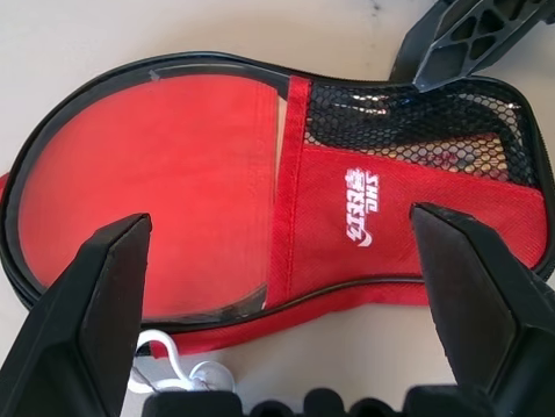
how far is the spot at x=521, y=274 from the spot at x=301, y=100 in real life
Measure in mm.

190 mm

How far away from the viewer does the spot at x=232, y=195 sit in mm?

240 mm

Depth of the spot at x=301, y=100 from the viewer in mm?

262 mm

Which would the camera see as farther away: the spot at x=525, y=241 or the spot at x=337, y=90?

The spot at x=337, y=90

What's the depth of the spot at x=521, y=274 in this frame in mm?

90 mm

The spot at x=460, y=174 is further than the spot at x=367, y=412 by how much in mm?

165 mm

